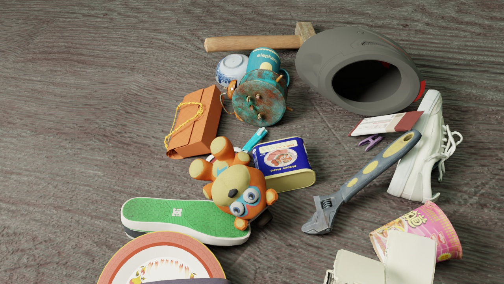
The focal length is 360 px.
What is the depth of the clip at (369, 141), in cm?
75.4
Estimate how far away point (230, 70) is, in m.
0.931
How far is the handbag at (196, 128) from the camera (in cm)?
84.0
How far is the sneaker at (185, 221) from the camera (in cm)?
67.5
